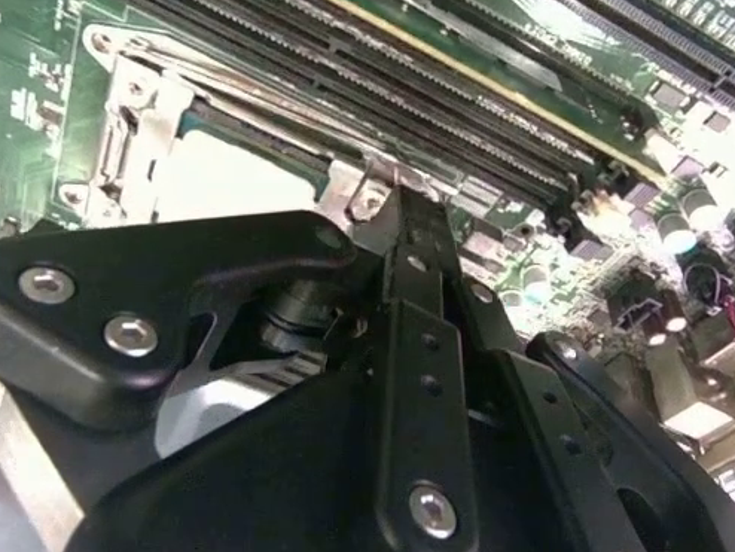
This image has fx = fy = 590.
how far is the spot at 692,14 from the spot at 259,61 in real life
about 0.102 m
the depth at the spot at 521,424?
about 0.087 m
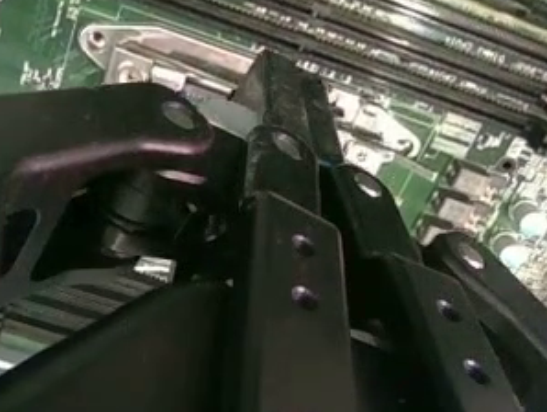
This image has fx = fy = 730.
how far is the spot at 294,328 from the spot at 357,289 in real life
about 0.031 m
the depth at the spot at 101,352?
about 0.073 m
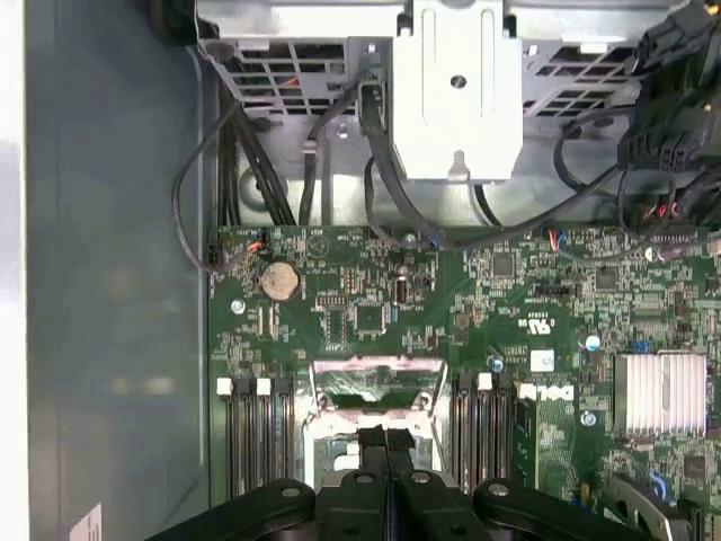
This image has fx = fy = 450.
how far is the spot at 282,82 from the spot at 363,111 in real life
about 0.051 m
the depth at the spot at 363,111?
about 0.182 m
